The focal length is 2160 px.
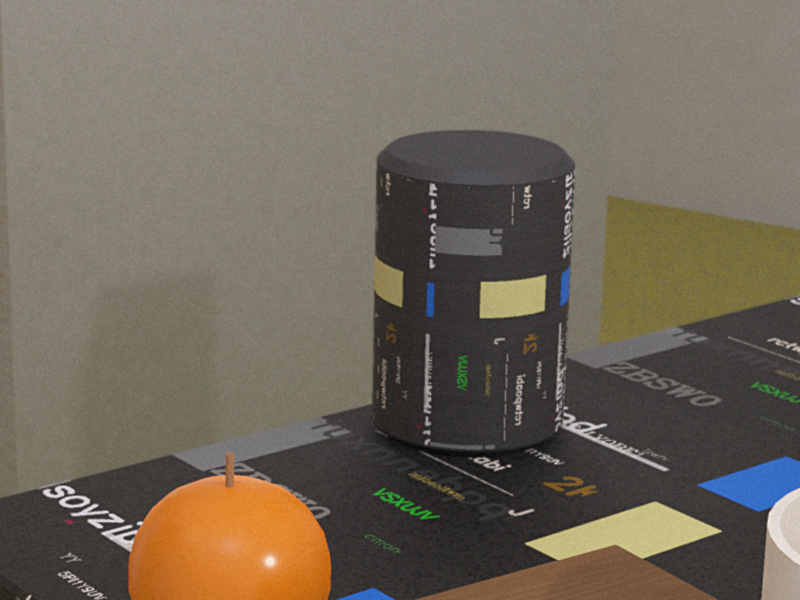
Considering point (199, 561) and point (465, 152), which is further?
point (465, 152)

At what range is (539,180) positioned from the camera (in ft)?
2.55

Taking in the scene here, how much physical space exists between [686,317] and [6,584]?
2345 mm

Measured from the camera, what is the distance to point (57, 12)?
4.510ft

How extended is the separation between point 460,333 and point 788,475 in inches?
5.20

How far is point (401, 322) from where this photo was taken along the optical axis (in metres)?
0.80

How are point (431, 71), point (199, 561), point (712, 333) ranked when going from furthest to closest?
1. point (431, 71)
2. point (712, 333)
3. point (199, 561)

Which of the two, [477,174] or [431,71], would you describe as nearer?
[477,174]

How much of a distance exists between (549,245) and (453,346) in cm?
5.1

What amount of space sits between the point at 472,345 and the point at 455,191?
0.191 ft

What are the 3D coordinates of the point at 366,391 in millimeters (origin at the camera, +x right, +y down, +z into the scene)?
(-25, 69, 1620)

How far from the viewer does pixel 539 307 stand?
0.79 metres

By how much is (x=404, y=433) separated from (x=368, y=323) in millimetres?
799

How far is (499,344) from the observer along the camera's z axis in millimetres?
788

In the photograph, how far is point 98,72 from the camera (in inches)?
55.30

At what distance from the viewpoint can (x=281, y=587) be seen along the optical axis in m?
0.61

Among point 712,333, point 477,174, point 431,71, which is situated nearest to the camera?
point 477,174

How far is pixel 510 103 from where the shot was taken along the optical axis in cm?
164.0

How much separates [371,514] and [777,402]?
0.20 meters

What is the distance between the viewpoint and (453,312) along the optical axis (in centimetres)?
78.4

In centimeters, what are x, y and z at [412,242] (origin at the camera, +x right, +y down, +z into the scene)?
(0.5, -2.1, 78.4)

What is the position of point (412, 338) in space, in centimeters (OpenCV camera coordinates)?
(0.5, 1.4, 79.4)

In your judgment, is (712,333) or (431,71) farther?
(431,71)
